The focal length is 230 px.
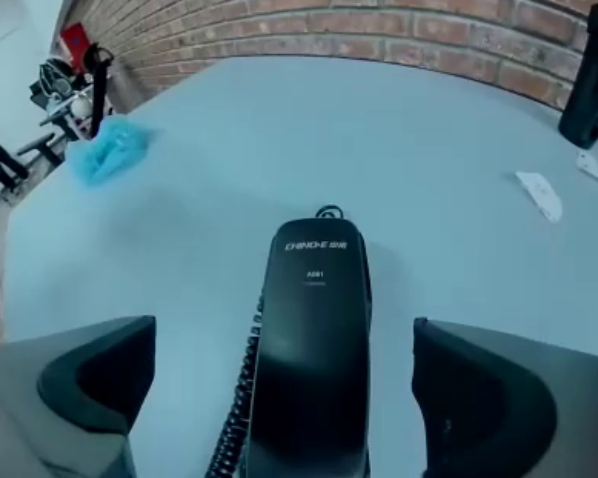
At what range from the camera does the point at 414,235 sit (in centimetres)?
18.9

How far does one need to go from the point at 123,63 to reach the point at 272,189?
176.3 centimetres

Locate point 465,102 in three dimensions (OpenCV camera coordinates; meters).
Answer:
(0.277, -0.212, 0.296)

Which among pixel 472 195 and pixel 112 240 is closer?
pixel 472 195

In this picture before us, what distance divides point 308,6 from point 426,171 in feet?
1.64

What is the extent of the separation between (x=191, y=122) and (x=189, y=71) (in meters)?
0.71

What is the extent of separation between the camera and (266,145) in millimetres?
287

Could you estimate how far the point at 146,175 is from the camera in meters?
0.29

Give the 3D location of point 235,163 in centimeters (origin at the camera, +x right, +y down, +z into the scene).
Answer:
(-7.9, -9.4, 27.4)

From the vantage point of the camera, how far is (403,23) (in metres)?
0.32

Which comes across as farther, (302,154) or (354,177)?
(302,154)

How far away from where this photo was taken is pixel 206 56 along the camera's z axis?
2.175 ft

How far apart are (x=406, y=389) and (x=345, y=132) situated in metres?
0.28

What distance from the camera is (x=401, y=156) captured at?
24.3 cm

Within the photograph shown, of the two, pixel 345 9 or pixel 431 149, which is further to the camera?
pixel 345 9

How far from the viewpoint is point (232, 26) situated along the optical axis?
0.51 metres

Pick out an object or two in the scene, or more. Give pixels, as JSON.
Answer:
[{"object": "coiled cord", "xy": [228, 446]}]

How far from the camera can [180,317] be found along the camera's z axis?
0.18 m
